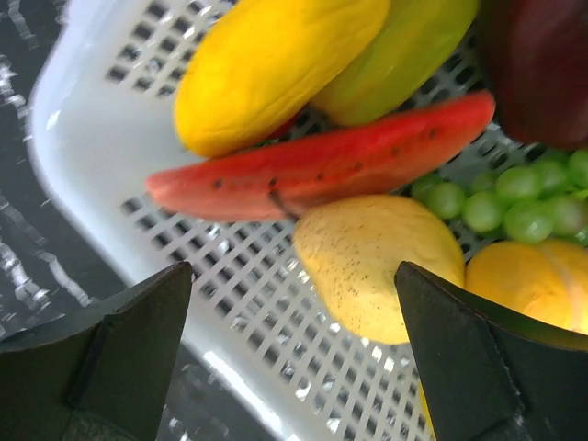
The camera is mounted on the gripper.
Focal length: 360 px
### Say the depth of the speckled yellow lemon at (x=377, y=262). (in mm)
153 millimeters

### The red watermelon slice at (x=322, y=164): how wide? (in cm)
3.1 centimeters

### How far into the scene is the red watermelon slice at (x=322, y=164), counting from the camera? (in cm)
15.9 centimeters

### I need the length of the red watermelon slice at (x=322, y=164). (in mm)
145 millimeters

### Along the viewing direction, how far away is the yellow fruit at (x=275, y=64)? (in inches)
5.2 inches

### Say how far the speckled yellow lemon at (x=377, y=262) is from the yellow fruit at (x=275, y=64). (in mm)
88 millimeters

